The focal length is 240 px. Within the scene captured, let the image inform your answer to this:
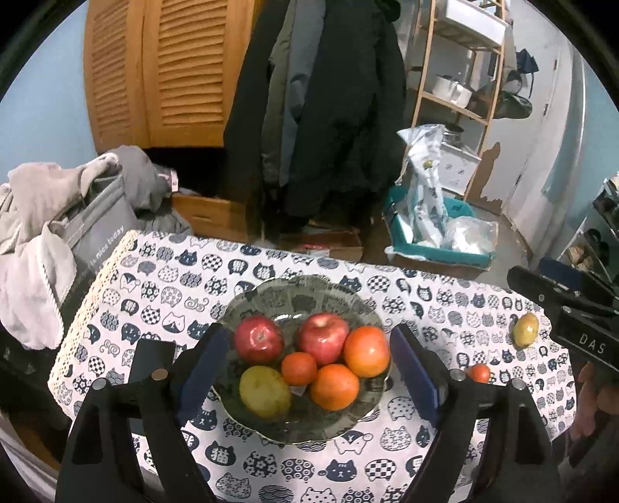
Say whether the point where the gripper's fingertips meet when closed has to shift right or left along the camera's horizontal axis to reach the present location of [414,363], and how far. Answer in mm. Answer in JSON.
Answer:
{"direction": "right", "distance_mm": 43}

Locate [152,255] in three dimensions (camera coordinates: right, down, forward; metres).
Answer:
(-0.314, -0.012, 0.407)

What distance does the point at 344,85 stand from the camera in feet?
1.37

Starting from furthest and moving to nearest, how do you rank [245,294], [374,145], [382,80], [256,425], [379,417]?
[374,145]
[382,80]
[245,294]
[379,417]
[256,425]

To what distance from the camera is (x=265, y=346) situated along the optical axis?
0.29 metres

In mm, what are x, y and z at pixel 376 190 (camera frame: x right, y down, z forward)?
(193, -199, 633)

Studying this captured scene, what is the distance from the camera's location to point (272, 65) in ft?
1.33

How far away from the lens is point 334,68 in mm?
392

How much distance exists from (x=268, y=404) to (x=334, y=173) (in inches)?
23.06

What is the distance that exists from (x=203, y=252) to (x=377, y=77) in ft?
1.86

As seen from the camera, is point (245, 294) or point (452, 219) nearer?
point (245, 294)

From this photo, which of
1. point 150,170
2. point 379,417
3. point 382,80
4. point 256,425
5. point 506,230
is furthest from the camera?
point 506,230

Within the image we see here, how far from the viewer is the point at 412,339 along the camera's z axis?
95 mm

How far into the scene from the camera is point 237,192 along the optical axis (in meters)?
0.63

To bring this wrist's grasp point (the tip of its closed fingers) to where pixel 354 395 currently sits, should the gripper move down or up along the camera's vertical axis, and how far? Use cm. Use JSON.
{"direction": "down", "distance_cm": 12.9}

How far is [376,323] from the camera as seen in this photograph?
32.0 centimetres

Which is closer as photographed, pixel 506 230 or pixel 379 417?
pixel 379 417

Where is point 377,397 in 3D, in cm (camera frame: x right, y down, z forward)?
(8.4, 16.5, 24.5)

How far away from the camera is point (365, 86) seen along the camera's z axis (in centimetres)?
43.2

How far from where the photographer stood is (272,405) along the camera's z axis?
0.23 meters

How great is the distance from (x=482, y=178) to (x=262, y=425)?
199.1cm

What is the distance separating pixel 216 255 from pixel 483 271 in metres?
0.74

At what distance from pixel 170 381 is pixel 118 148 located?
87.9 centimetres

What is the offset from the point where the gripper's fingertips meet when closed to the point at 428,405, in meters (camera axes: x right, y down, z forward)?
(0.043, 0.017, -0.065)

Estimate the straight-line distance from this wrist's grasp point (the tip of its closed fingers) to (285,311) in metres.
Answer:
0.26

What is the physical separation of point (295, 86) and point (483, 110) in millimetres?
723

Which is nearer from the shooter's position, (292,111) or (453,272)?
(292,111)
